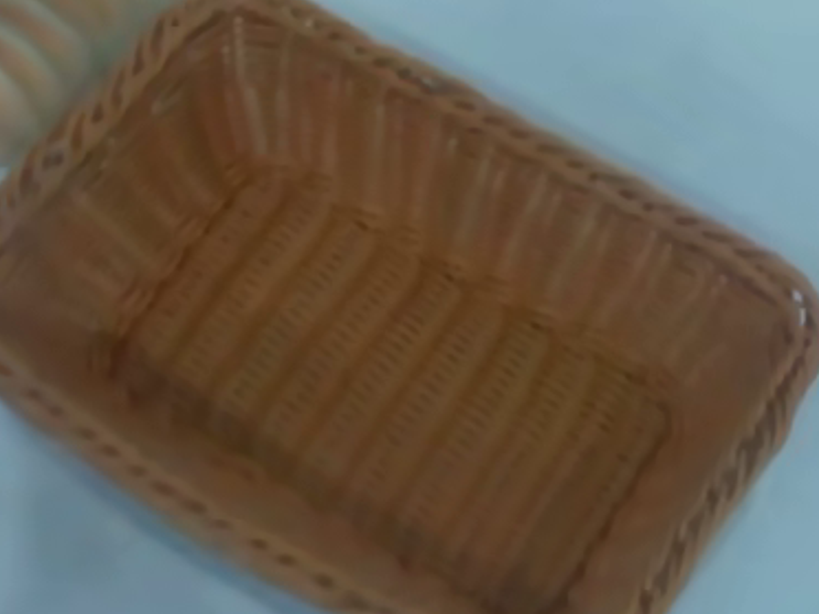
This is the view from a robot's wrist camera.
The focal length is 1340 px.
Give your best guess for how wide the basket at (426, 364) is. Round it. 29 cm
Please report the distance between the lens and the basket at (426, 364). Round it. 57 cm
